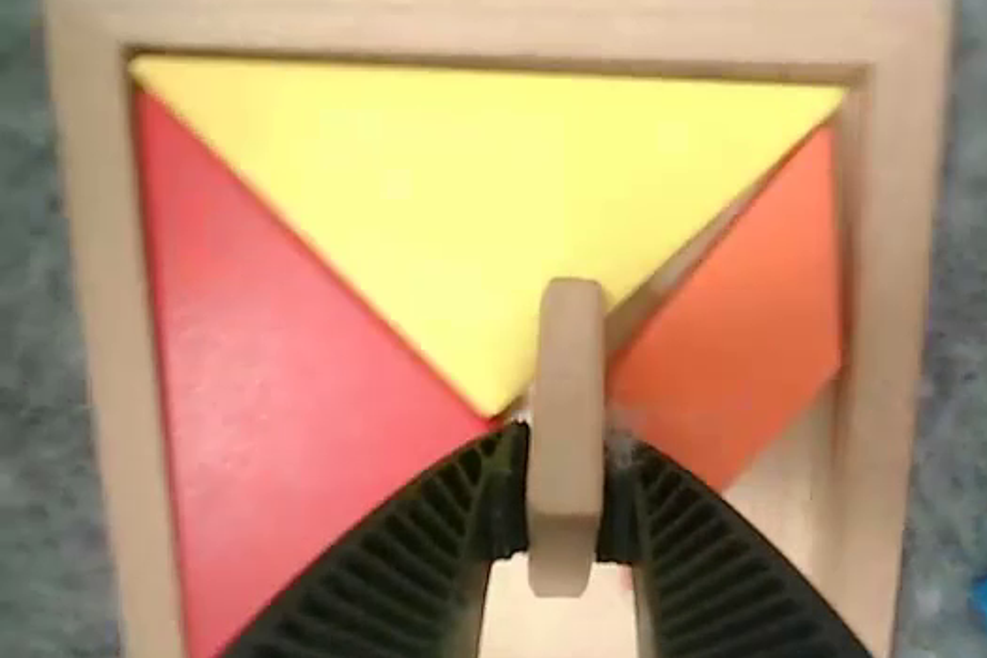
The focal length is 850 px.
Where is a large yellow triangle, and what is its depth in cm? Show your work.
Location: (470, 188)
Opposite edges: (473, 406), (487, 70)
Span in pixels = sqrt((487 - 473)**2 + (406 - 70)**2) = 336 px
Real span ~ 5.1 cm
Distance from the camera = focal length * real span / span in pixels = 850 * 5.1 / 336 = 12.9 cm
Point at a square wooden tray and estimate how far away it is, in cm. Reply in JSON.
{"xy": [508, 15], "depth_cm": 12.0}
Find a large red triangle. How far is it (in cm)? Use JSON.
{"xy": [264, 376], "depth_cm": 13.6}
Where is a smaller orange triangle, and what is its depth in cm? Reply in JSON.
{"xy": [754, 331], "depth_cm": 13.0}
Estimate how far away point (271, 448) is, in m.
0.14
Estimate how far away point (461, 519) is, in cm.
10.6
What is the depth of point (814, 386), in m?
0.13
